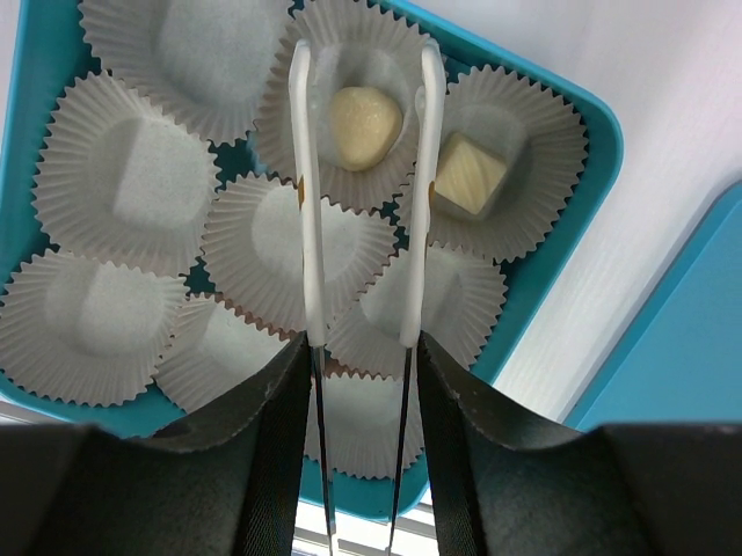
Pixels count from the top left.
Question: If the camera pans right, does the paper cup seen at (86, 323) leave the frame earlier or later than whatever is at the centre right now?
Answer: Earlier

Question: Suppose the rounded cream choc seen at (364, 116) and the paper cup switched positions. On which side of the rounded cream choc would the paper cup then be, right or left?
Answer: Right

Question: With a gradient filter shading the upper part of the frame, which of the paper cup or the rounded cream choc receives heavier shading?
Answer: The rounded cream choc

